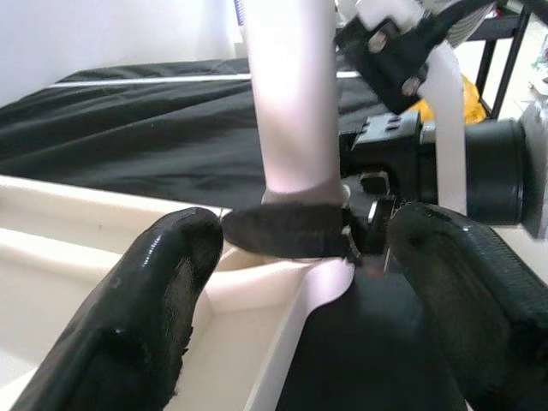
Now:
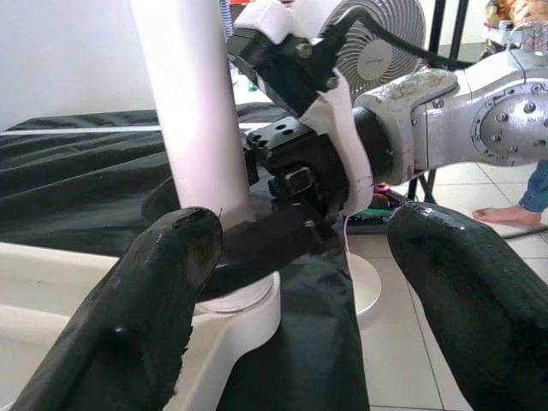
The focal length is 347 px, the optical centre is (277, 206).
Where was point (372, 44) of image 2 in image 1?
out of view
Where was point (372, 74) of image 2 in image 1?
hidden
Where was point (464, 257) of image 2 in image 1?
on the gripper
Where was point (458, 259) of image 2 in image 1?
on the gripper
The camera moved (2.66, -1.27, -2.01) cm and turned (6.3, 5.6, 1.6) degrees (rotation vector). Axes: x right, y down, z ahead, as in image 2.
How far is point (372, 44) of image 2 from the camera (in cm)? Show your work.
Match in image 1: out of view, so can't triangulate
Estimated depth: about 57.1 cm
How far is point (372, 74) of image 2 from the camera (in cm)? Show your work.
Match in image 1: hidden, so can't triangulate
Estimated depth: about 59.7 cm
